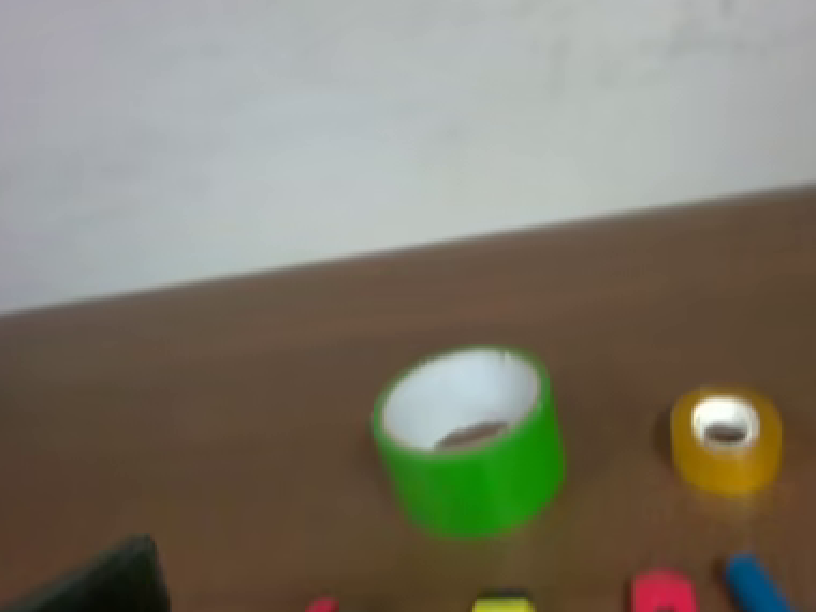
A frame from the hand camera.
Operator: If the yellow tape roll located at (722, 424) were shoved straight toward the green-rimmed tape roll located at (464, 426), which way would it slide in the camera's view, right or left?
Robot: Left.
Operator: To push the yellow tape roll located at (722, 424) off the farther of the photo's left and right edges, which side of it do I poke, left or right?
Robot: Right.
